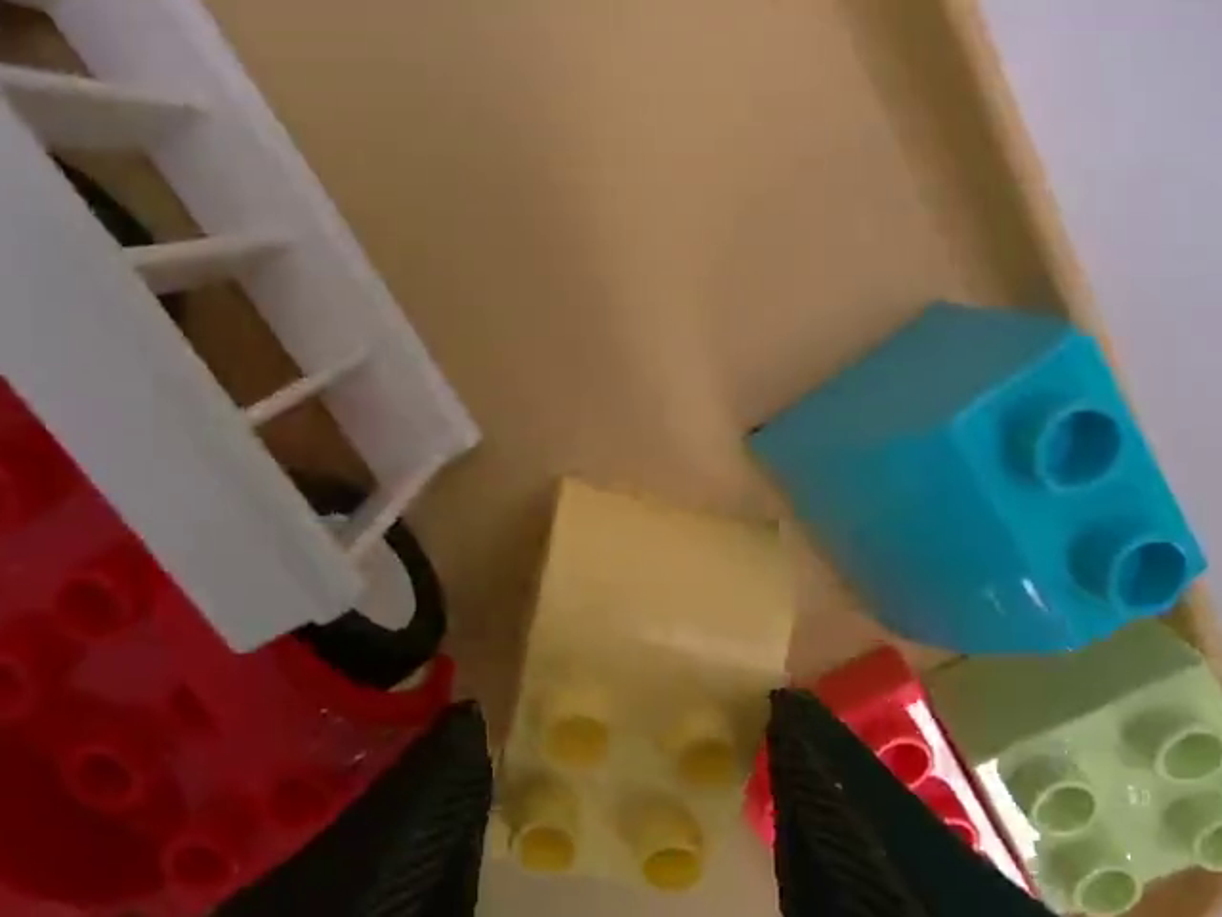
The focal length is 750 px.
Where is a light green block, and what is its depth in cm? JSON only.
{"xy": [1098, 747], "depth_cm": 9.7}
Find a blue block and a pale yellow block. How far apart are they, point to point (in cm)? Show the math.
Blue block: pixel (955, 480), depth ≈ 7.5 cm
Pale yellow block: pixel (659, 595), depth ≈ 8.9 cm
Difference across the image ≈ 3.3 cm
Depth difference = 8.9 - 7.5 = 1.4 cm
Total distance = sqrt(difference across the image^2 + depth difference^2) = sqrt(3.3^2 + 1.4^2) = 3.6 cm
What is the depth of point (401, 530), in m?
0.101
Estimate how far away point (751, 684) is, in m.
0.088
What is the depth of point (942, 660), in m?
0.112
